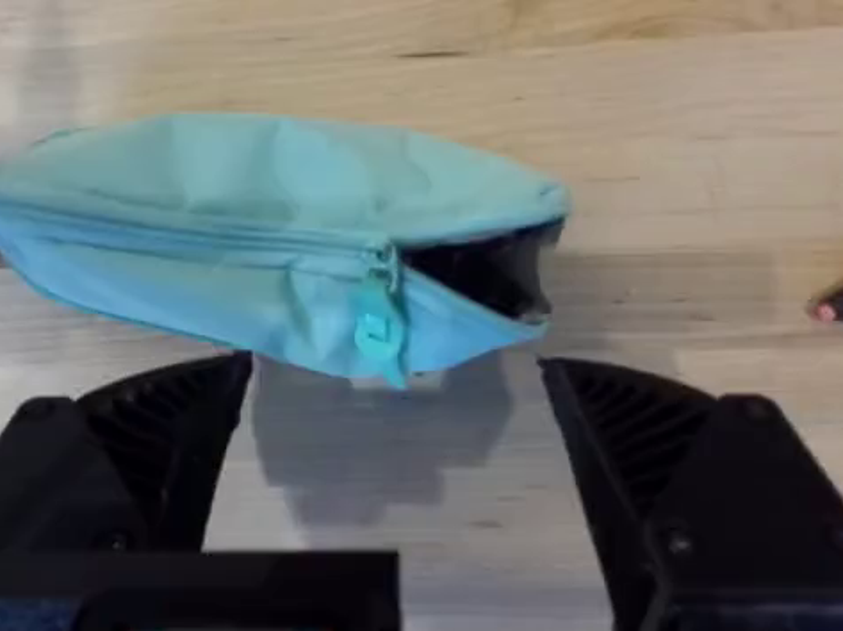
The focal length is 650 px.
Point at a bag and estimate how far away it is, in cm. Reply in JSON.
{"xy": [318, 243], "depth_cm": 22.3}
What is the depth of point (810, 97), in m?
0.28
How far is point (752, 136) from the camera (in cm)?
28.2
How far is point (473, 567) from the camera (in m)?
0.29
